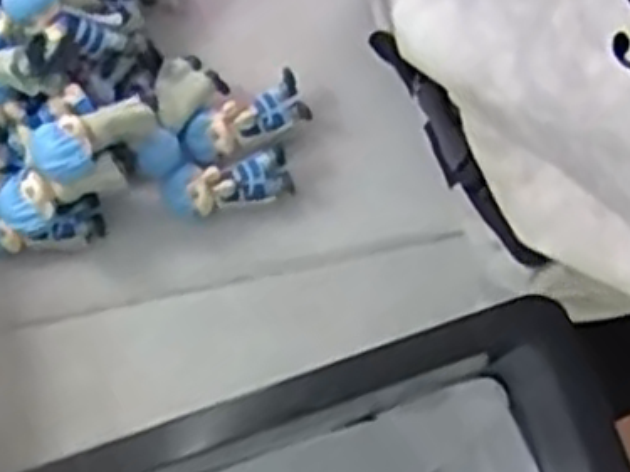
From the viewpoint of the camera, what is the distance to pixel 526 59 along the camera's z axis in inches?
12.83

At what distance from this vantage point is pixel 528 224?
15.86 inches

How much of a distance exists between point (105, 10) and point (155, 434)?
0.692ft

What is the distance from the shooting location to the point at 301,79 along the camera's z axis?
1.768 feet

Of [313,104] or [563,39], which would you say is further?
[313,104]

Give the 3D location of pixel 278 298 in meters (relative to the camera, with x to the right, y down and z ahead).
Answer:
(-0.019, 0.031, 0.535)

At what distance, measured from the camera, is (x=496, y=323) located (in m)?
0.435

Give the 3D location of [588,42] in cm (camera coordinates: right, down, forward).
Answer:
(7.5, -5.3, 29.8)

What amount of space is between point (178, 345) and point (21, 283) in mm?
83

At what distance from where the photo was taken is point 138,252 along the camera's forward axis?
52.5 cm

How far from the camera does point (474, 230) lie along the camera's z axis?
49.9 cm

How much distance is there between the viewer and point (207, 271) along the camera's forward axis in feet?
1.740

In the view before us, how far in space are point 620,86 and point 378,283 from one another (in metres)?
0.261

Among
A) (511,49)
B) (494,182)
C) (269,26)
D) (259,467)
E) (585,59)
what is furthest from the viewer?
(269,26)

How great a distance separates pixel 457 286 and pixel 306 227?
0.080 m

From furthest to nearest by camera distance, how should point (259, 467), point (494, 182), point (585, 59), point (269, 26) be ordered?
point (269, 26)
point (259, 467)
point (494, 182)
point (585, 59)

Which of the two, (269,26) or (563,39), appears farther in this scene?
(269,26)

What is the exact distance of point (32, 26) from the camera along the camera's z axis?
47.4cm

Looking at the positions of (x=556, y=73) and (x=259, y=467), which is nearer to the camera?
(x=556, y=73)

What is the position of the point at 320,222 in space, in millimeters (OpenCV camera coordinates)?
(2, -7, 533)

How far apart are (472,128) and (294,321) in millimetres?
156

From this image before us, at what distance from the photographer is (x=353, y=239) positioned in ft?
1.751

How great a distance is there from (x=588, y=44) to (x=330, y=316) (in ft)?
0.873
